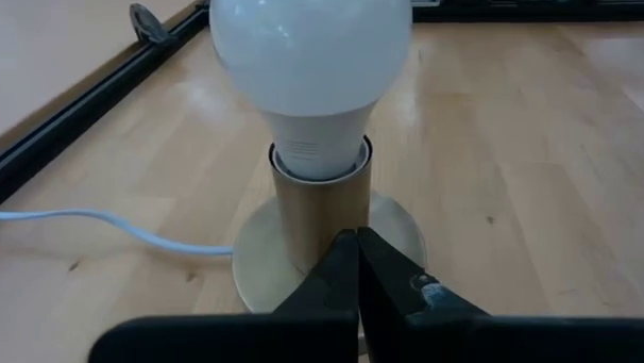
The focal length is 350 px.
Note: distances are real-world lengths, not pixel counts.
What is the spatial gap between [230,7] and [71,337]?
0.558 feet

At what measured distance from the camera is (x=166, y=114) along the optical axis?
31.9 centimetres

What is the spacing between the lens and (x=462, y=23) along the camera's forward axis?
1.499ft

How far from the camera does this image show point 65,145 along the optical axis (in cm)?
28.4

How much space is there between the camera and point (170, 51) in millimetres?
423

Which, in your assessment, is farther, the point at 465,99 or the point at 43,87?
the point at 43,87

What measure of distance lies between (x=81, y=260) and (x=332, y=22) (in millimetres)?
201

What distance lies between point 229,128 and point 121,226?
120 millimetres

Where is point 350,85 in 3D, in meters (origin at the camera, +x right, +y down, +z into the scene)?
(0.007, -0.024, 0.085)

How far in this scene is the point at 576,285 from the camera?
0.169 m

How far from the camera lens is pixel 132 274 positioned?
18.8 centimetres

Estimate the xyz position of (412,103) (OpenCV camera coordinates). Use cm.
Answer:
(8.2, -7.0, 31.0)

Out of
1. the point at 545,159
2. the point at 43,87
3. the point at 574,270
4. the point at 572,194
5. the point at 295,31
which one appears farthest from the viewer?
the point at 43,87

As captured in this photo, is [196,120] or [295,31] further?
[196,120]

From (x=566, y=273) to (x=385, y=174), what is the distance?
118 mm

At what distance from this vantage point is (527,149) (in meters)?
0.253

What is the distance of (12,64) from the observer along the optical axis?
1.397ft

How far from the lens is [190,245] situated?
197mm

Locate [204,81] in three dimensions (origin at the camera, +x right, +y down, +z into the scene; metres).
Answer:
(-0.125, -0.106, 0.367)

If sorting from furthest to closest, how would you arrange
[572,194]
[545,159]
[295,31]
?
[545,159] > [572,194] > [295,31]

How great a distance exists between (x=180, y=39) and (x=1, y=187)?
0.281 m

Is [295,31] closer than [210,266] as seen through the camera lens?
Yes

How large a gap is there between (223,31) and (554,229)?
0.669 ft
